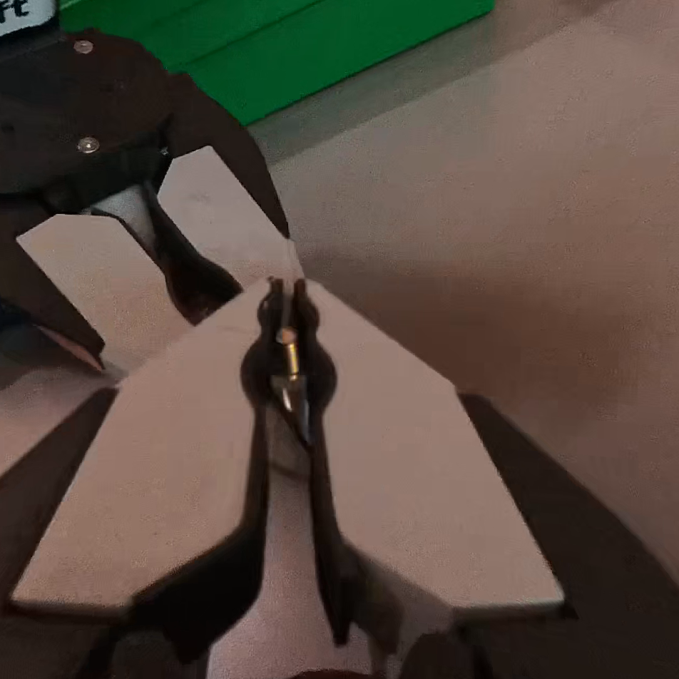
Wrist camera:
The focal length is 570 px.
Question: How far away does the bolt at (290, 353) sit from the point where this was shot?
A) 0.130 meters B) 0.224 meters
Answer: A

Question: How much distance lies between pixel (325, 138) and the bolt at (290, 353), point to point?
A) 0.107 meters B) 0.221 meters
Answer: B

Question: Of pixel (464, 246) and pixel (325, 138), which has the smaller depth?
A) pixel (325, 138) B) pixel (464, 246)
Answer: B

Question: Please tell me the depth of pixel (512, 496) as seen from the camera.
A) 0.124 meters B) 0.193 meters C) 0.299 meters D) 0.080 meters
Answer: D

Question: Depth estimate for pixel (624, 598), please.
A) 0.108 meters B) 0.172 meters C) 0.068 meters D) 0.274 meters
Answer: C

